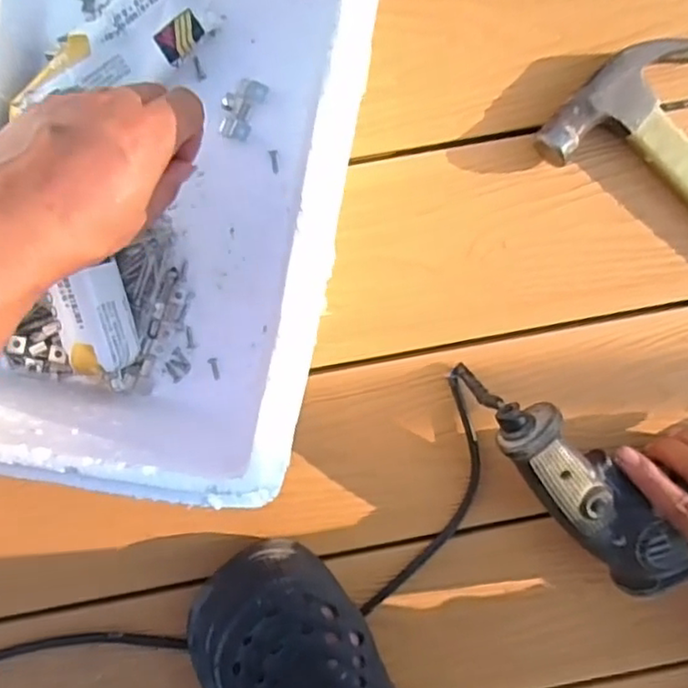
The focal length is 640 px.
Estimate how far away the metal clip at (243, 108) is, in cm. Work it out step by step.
Edges: (253, 79), (226, 138)
Real span ≈ 4.3 cm
Span in pixels = sqrt((253 - 226)^2 + (138 - 79)^2) = 65 px
Depth = focal length * real span / span in pixels = 640 * 4.3 / 65 = 42.3 cm
